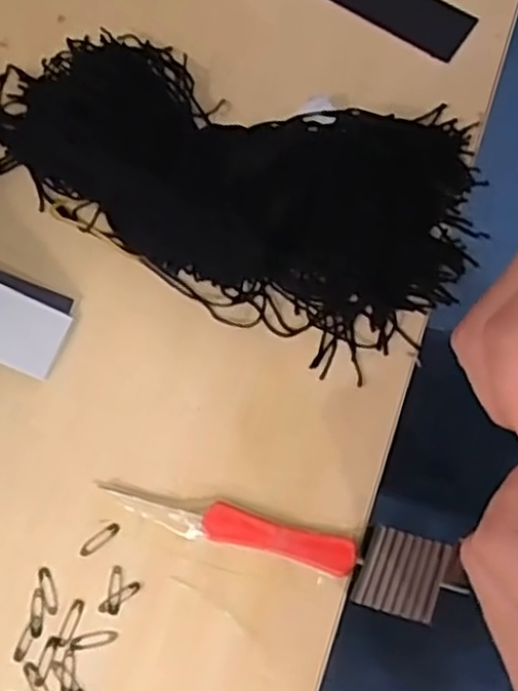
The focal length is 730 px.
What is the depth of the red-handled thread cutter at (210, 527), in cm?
31.0
